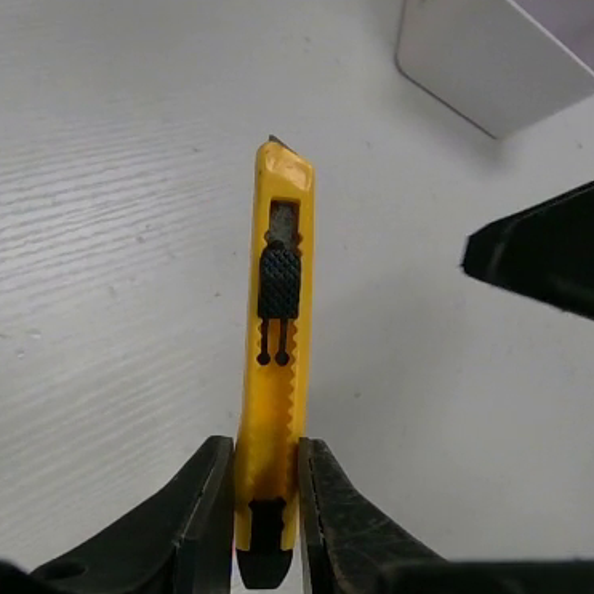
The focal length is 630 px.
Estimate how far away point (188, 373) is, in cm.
25.5
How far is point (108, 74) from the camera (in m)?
0.25
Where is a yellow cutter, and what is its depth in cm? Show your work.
Location: (284, 176)
Edge pixels: (259, 588), (290, 151)
Span in the image = √((290 − 259)² + (588 − 151)²) = 438 px
Real span ≈ 9.9 cm
Distance from the camera = focal length × real span ÷ span in the image = 630 × 9.9 ÷ 438 = 14.2 cm
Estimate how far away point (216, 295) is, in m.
0.27
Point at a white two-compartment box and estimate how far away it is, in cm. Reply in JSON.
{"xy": [508, 56], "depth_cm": 31.4}
